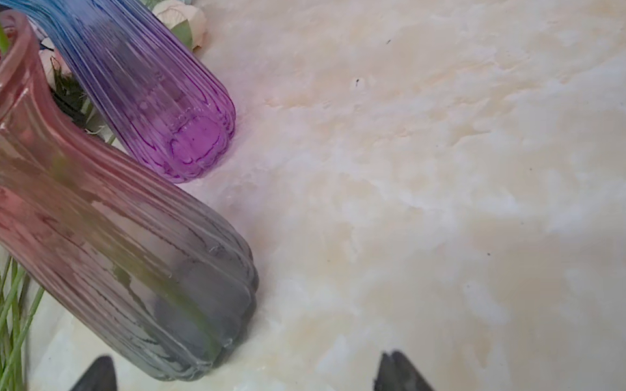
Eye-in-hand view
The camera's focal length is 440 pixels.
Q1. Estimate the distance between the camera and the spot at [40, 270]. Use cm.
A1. The camera is 20.0cm from the spot at [40, 270].

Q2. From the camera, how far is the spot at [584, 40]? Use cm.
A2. It's about 32.5cm away.

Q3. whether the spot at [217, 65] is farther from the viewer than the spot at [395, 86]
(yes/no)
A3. Yes

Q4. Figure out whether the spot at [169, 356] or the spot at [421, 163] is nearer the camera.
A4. It looks like the spot at [169, 356] is nearer.

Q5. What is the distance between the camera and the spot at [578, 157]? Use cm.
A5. It's roughly 28.6cm from the lens.

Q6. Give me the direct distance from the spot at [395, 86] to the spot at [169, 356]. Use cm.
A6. roughly 25.0cm

